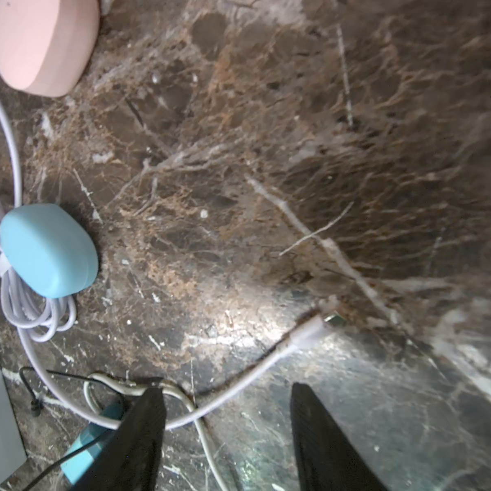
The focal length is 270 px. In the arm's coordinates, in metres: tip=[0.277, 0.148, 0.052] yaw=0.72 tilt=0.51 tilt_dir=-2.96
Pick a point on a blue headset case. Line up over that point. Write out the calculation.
Blue headset case: pixel (47, 251)
Going straight down, the gripper lands at: (266, 338)
Offset right in the image ≈ -0.114 m
Offset up in the image ≈ 0.034 m
Image right, in the arm's axes = (cos(yaw), sin(yaw)) = (cos(0.72), sin(0.72)) = (0.752, 0.659)
Image up, in the arm's axes = (-sin(yaw), cos(yaw)) = (-0.659, 0.752)
Move = offset right × image right + offset up × image up = -0.114 × (0.752, 0.659) + 0.034 × (-0.659, 0.752) = (-0.108, -0.050) m
New position = tip + move = (0.277, 0.148) + (-0.108, -0.050) = (0.169, 0.098) m
Length of the move = √((-0.108)² + (-0.050)²) = 0.119 m
Lined up to begin with (within 0.02 m)? 0.119 ≥ 0.02, so no
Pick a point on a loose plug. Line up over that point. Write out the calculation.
Loose plug: pixel (316, 329)
Going straight down, the gripper lands at: (266, 338)
Offset right in the image ≈ 0.024 m
Offset up in the image ≈ 0.014 m
Image right, in the arm's axes = (cos(yaw), sin(yaw)) = (cos(0.72), sin(0.72)) = (0.752, 0.659)
Image up, in the arm's axes = (-sin(yaw), cos(yaw)) = (-0.659, 0.752)
Move = offset right × image right + offset up × image up = 0.024 × (0.752, 0.659) + 0.014 × (-0.659, 0.752) = (0.009, 0.026) m
New position = tip + move = (0.277, 0.148) + (0.009, 0.026) = (0.286, 0.174) m
Length of the move = √(0.009² + 0.026²) = 0.028 m
Lined up to begin with (within 0.02 m)? 0.028 ≥ 0.02, so no
